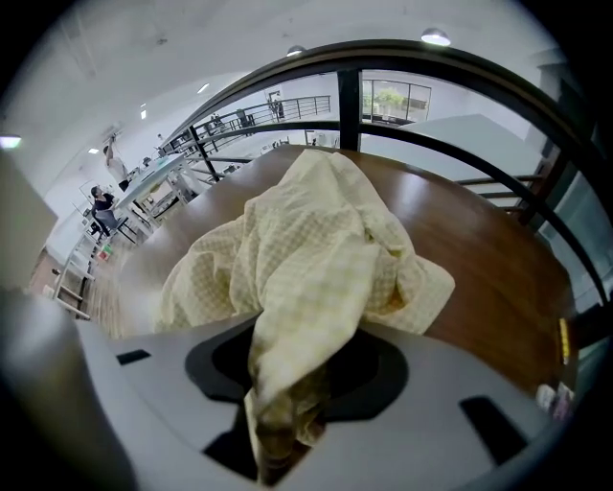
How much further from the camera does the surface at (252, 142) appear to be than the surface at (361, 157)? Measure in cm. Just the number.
376.5
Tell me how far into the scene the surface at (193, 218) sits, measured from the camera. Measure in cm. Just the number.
26.7
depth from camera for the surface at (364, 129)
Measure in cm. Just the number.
32.1
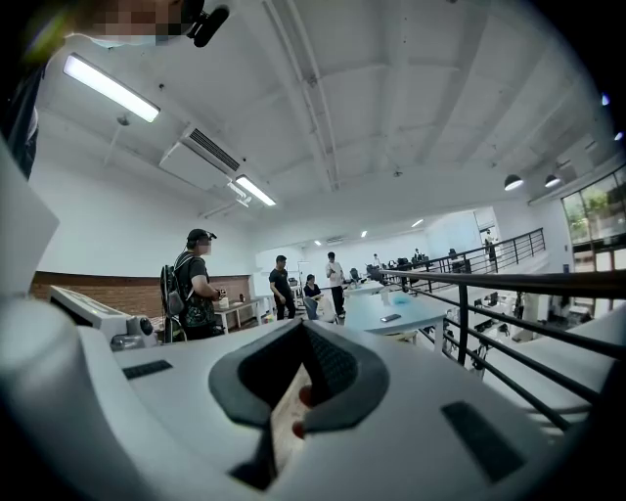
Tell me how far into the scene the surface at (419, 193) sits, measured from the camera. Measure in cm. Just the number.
318.3
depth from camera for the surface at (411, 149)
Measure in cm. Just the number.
258.0
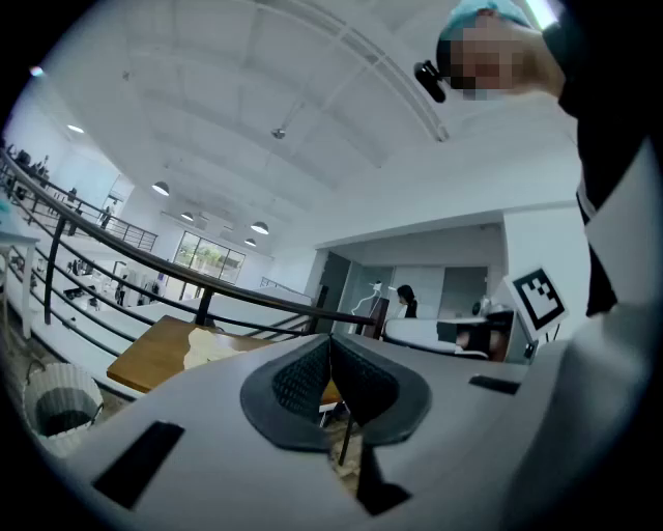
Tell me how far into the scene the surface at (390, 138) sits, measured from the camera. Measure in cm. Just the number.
199.8
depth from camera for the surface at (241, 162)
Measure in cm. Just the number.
338.3
